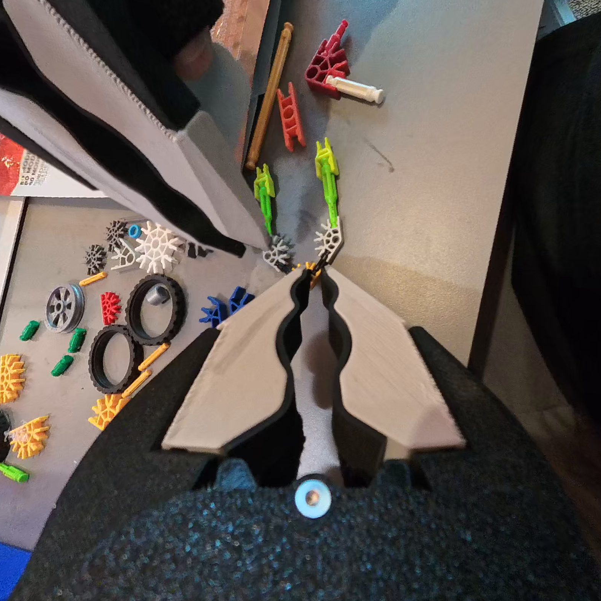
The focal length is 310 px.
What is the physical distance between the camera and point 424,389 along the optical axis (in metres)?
0.073

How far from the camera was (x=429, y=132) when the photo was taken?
0.458 feet

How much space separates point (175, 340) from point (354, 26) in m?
0.203

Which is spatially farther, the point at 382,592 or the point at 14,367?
the point at 14,367

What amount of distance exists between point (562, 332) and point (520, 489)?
0.107 m

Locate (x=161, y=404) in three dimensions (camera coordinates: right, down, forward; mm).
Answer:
(-32, 25, 74)

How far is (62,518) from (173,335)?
140 mm

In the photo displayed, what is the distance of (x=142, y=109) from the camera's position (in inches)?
3.60

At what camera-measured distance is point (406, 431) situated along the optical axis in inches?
2.53

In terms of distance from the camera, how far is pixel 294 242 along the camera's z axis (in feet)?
0.537

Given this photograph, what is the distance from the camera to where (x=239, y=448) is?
0.064m

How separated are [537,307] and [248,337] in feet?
0.411

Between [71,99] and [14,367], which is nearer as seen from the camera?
[71,99]

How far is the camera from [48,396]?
23.8cm

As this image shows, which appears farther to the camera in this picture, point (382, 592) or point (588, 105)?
point (588, 105)

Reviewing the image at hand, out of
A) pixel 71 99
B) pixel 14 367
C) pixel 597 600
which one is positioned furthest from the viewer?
pixel 14 367

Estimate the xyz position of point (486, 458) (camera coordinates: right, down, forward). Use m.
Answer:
(0.037, 0.032, 0.058)

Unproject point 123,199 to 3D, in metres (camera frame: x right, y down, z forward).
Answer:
(-0.077, -0.044, 0.140)

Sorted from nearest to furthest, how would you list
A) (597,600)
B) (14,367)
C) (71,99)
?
(597,600)
(71,99)
(14,367)

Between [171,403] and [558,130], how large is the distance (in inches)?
6.96

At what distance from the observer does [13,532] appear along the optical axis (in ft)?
0.763

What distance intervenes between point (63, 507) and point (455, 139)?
17.4 centimetres

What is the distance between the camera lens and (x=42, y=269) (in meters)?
0.265
